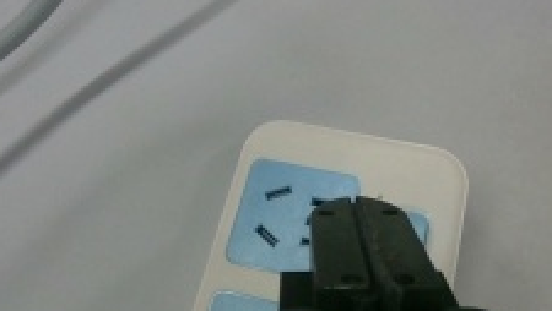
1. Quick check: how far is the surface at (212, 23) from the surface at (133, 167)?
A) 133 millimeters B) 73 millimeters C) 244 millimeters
B
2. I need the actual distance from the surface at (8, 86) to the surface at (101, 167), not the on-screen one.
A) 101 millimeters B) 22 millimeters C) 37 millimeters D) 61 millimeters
D
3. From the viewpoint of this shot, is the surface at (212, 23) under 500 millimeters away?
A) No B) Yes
B
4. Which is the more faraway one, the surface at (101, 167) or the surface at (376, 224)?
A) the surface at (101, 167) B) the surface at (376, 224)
A
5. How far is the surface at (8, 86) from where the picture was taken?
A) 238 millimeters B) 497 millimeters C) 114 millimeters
A
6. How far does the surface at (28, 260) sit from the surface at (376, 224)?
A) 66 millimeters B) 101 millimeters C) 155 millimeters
C
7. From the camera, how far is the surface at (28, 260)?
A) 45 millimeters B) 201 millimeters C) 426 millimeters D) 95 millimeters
B
